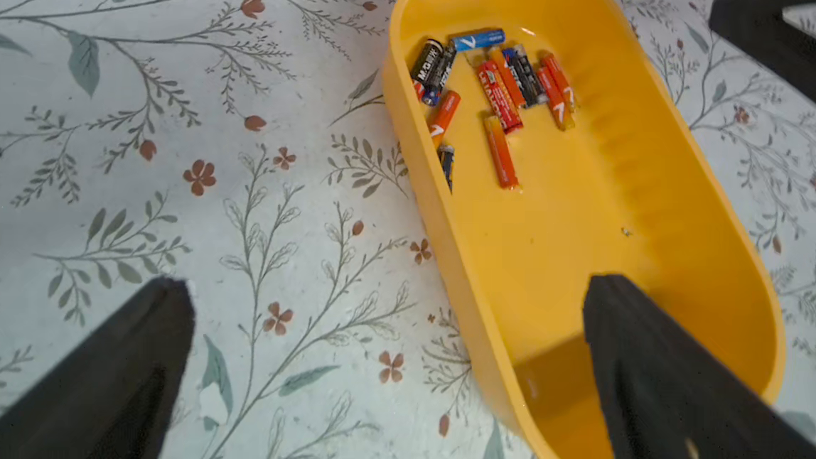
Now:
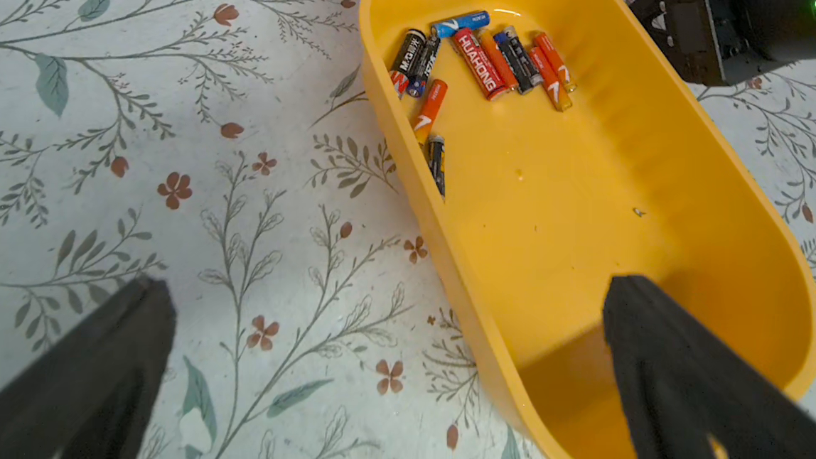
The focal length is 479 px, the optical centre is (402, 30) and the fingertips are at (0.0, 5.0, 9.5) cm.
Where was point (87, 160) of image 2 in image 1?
[117, 141]
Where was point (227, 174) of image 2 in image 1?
[249, 165]
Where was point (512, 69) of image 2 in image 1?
[520, 87]
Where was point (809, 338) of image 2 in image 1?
[773, 356]
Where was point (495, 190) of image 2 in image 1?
[497, 201]
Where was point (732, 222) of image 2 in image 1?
[710, 248]
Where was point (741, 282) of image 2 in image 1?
[712, 304]
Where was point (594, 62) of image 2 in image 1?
[599, 88]
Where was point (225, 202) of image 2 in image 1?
[247, 193]
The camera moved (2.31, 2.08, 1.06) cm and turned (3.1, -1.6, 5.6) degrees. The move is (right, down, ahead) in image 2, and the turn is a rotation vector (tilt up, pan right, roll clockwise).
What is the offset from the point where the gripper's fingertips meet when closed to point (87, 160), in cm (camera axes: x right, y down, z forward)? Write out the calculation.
Same point in image 1: (117, 141)
Lens distortion: small
Without the rotation = (117, 141) rotated by (-3.1, 1.6, -5.6) degrees = (144, 193)
Disparity in x = 144 - 87 = 57 px
Pixels from centre = 144 - 402 = -258 px
Depth = (focal length × move right - pixels from centre × move ahead) / disparity = (479 × 2.31 - (-258) × 1.06) / 57 = (1106.49 - (-273.48)) / 57 = 1379.97 / 57 = 24.2 cm
Right of the camera ≈ -15.9 cm
Down from the camera ≈ 6.2 cm
Offset = (right, down, depth) - fingertips = (-15.9, 6.2, 24.2) - (0.0, 5.0, 9.5) = (-15.9, 1.2, 14.7) cm
Between the fingers? no
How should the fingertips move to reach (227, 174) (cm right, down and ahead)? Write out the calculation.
Same point in image 1: (249, 165)
Lens distortion: small
Without the rotation = (249, 165) rotated by (-3.1, 1.6, -5.6) degrees = (276, 206)
Disparity in x = 276 - 227 = 49 px
Pixels from centre = 276 - 402 = -126 px
Depth = (focal length × move right - pixels from centre × move ahead) / disparity = (479 × 2.31 - (-126) × 1.06) / 49 = (1106.49 - (-133.56)) / 49 = 1240.05 / 49 = 25.3 cm
Right of the camera ≈ -9.2 cm
Down from the camera ≈ 7.1 cm
Offset = (right, down, depth) - fingertips = (-9.2, 7.1, 25.3) - (0.0, 5.0, 9.5) = (-9.2, 2.1, 15.8) cm
Between the fingers? no
